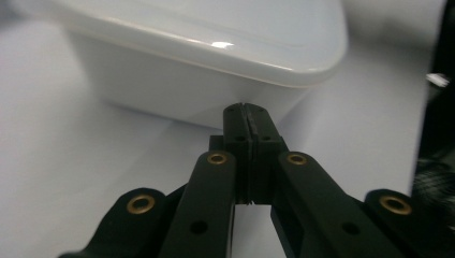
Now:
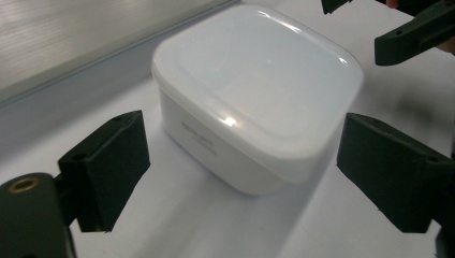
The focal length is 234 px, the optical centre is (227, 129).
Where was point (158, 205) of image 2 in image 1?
[62, 166]
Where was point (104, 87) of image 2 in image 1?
out of view
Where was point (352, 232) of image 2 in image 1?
hidden
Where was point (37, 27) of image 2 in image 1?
out of view
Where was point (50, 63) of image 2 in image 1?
out of view
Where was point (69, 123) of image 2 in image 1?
out of view
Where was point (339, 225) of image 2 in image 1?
hidden
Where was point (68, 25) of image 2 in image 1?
out of view
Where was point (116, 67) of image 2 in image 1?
out of view
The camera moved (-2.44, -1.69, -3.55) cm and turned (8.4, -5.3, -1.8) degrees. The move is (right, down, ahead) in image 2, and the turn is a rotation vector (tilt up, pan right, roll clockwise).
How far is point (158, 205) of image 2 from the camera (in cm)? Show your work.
Same point in image 1: (62, 166)
Lens distortion: small
Without the rotation = (62, 166) rotated by (-8.4, 5.3, 1.8) degrees = (86, 194)
Shift in x = 86 − 158 = -72 px
Pixels from centre = 86 − 227 = -141 px
Depth = (focal length × move right − pixels from centre × move ahead) / shift = (234 × (-2.44) − (-141) × (-3.55)) / (-72) = (-570.96 − 500.55) / (-72) = -1071.51 / (-72) = 14.9 cm
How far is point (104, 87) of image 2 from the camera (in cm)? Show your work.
Same point in image 1: out of view, so can't triangulate
Estimated depth ≈ 19.6 cm
